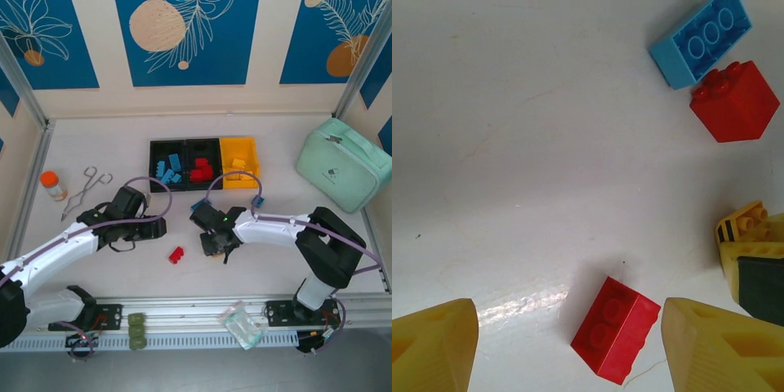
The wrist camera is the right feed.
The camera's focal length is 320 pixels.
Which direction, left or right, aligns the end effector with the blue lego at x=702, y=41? right
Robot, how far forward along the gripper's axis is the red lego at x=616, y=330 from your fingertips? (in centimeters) 5.4 centimeters
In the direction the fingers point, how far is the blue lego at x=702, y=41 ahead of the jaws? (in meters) 0.145 meters
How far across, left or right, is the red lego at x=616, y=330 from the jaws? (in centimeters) right by 2.6 centimeters
